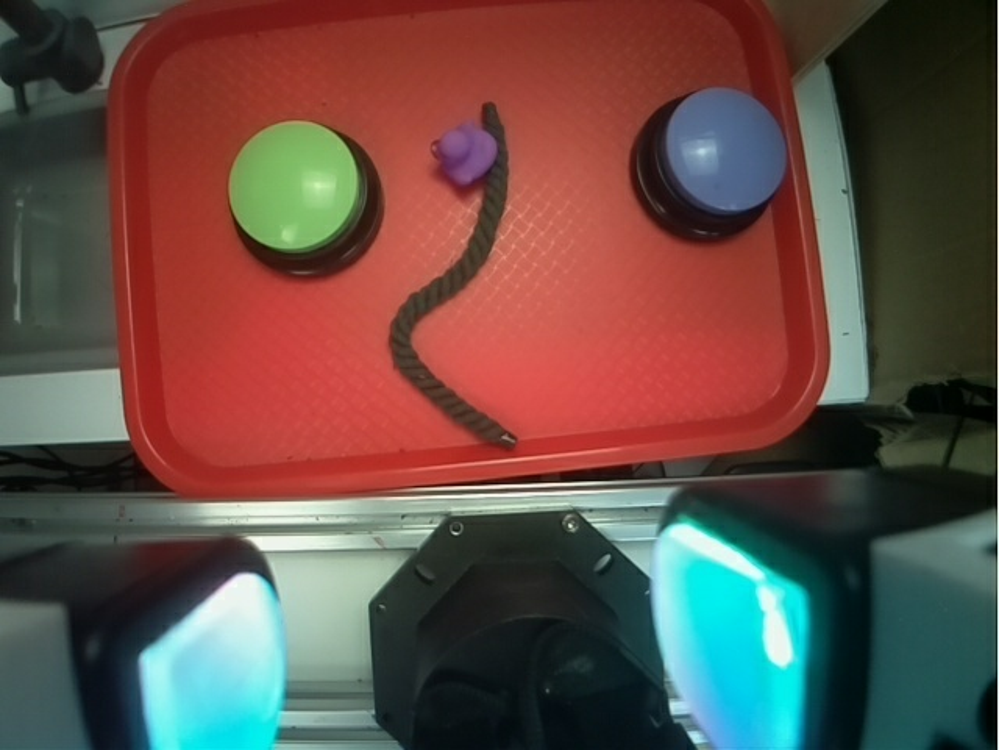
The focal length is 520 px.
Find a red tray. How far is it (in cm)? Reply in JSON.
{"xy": [656, 392], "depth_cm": 30.3}
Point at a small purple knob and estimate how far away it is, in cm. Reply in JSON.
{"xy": [467, 152], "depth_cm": 27.6}
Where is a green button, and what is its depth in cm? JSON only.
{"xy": [297, 183], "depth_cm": 26.4}
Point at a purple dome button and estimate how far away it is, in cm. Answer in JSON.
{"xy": [714, 152], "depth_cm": 27.3}
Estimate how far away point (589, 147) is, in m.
0.306
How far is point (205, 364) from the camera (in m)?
0.296
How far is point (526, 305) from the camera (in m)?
0.302
